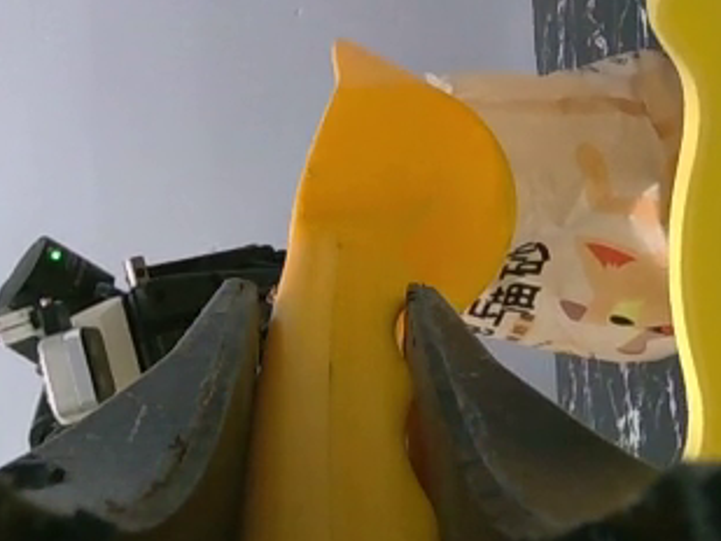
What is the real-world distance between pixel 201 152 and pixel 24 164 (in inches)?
8.39

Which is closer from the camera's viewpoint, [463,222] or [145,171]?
[463,222]

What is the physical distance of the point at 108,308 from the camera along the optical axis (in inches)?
19.63

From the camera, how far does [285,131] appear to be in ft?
3.567

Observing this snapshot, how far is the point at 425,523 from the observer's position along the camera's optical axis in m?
0.107

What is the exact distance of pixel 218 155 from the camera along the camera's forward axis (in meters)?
1.087

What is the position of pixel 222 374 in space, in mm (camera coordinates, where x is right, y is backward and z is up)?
(-15, -101, -11)

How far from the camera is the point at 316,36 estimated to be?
1.084 metres

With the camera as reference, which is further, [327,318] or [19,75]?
[19,75]

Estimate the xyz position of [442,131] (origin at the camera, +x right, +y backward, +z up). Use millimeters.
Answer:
(17, -192, 30)

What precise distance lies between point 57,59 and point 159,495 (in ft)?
3.615

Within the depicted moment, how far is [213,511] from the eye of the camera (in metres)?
0.085

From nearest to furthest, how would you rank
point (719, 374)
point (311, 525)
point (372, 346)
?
point (311, 525) < point (372, 346) < point (719, 374)

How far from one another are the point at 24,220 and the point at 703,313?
92.9cm

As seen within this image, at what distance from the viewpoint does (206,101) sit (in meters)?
1.084

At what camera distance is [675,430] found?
2.337 feet

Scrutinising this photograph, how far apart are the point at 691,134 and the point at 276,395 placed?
0.221 metres

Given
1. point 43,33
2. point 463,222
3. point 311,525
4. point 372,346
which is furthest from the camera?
point 43,33

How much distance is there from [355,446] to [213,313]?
0.027 metres

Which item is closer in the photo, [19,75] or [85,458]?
[85,458]

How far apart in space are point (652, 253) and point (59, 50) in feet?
2.763

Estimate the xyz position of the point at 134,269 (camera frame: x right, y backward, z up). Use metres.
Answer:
(-0.127, -0.516, 0.001)

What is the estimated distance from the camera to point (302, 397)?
0.121 metres
